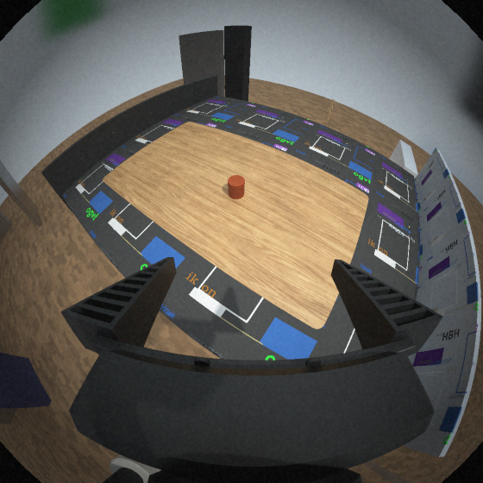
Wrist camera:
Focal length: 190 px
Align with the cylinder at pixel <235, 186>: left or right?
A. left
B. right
A. left

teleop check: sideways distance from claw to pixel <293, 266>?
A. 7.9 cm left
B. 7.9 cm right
B. 7.9 cm right

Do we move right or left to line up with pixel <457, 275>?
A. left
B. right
B. right

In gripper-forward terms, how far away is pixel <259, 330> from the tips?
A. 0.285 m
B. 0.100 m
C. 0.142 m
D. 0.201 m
B. 0.100 m

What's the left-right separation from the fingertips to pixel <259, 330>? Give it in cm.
1.5 cm right.

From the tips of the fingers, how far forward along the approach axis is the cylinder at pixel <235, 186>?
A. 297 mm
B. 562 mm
A. 297 mm

